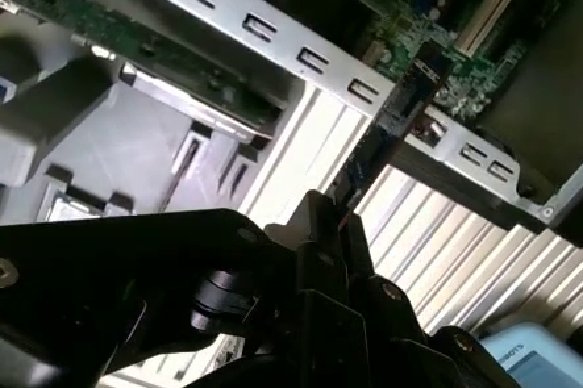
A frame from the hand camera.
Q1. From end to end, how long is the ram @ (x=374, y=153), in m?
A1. 0.050 m

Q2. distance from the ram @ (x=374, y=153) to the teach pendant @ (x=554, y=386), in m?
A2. 0.426 m

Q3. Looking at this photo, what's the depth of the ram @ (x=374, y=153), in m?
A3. 0.148 m

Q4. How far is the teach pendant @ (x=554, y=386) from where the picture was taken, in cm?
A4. 48.2 cm

